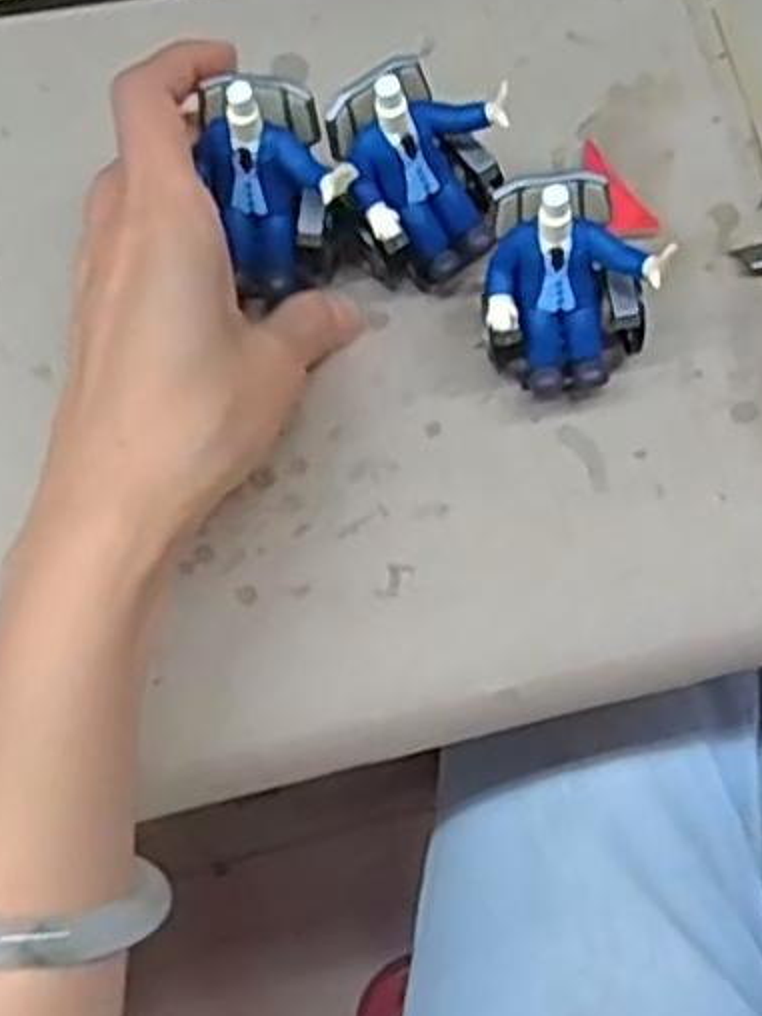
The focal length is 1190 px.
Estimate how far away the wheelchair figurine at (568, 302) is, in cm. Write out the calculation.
Edge pixels: (619, 235), (529, 392)
True span ≈ 5.3 cm
Apparent span = sqrt((619 - 529)^2 + (392 - 235)^2) = 181 px
Distance = focal length * true span / apparent span = 1190 * 5.3 / 181 = 34.8 cm
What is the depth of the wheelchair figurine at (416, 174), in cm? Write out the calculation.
Edge pixels: (416, 57), (416, 286)
True span ≈ 6.9 cm
Apparent span = 286 - 57 = 229 px
Distance = focal length * true span / apparent span = 1190 * 6.9 / 229 = 35.9 cm
